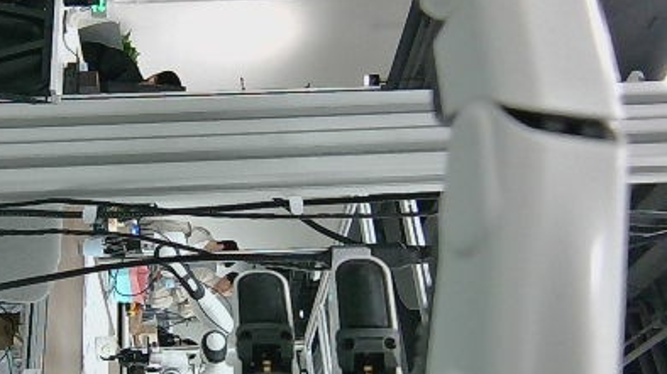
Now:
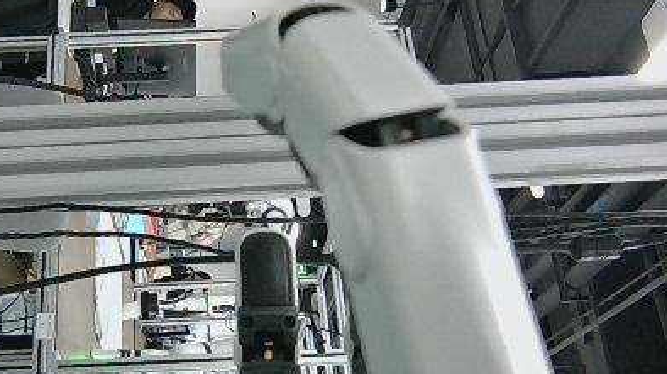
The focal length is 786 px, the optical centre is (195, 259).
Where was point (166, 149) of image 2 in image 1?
[163, 147]
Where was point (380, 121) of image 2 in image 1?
moved
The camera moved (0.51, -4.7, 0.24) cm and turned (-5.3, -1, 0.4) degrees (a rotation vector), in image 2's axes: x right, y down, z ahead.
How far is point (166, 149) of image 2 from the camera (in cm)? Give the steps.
In image 1: (163, 147)
Lens distortion: small
With the camera's turn undone = (163, 147) rotated by (5.3, 1, -0.4) degrees = (175, 72)
Parallax in y = 72 − 149 = -77 px
Pixels from centre = 72 − 259 = -187 px
Depth = (focal length × move down − pixels from centre × move ahead) / parallax = (786 × (-4.7) − (-187) × 0.24) / (-77) = (-3694.2 − (-44.88)) / (-77) = -3649.32 / (-77) = 47.4 cm
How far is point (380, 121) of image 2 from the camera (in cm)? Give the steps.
In image 1: it moved, so can't triangulate
Depth by eye ≈ 9.2 cm
